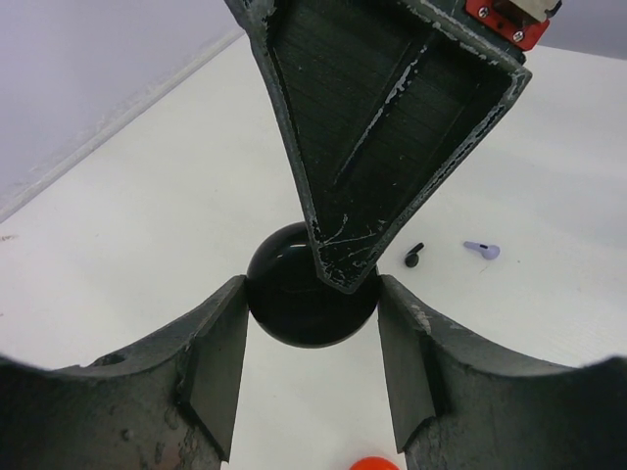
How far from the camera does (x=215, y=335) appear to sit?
0.10m

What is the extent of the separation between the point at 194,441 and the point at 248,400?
27.2 cm

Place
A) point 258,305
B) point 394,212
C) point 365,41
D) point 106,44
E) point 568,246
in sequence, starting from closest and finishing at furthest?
point 365,41, point 394,212, point 258,305, point 568,246, point 106,44

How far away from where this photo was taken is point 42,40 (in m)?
0.48

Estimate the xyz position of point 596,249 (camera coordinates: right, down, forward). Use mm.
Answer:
(261, 14, 357)

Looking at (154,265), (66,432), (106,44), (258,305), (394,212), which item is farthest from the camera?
(106,44)

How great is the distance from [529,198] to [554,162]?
6.3 centimetres

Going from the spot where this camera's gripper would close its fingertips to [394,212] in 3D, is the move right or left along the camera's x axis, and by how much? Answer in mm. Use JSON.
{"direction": "right", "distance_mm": 24}

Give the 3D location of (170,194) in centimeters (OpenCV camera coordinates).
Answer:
(-19.4, -5.2, 49.8)

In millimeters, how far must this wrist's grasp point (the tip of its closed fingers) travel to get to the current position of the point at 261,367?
228

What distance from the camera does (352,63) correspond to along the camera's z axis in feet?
0.31

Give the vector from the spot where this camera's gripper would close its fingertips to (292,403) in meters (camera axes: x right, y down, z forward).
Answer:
(-0.021, 0.125, 0.175)

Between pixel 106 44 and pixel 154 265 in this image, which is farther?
pixel 106 44

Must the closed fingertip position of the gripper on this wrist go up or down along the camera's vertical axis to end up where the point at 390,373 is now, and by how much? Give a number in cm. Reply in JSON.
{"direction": "down", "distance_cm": 2.7}

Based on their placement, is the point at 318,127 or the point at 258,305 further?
the point at 258,305

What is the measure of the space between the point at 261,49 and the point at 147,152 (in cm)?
53.0

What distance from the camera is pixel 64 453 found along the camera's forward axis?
1.78 inches

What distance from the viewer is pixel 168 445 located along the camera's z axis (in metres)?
0.07

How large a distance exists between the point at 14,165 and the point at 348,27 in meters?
0.60

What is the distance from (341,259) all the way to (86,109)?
1.947 feet

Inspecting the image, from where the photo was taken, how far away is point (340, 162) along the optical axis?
106 millimetres

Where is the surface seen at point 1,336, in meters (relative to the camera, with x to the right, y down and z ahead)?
(-0.349, 0.112, 0.414)

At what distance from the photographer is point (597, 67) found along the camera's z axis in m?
0.50

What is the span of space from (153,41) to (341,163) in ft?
2.06

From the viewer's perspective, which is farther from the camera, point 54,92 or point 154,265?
point 54,92

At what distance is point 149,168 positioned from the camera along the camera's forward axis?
21.04 inches

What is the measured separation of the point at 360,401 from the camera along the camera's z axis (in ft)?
1.04
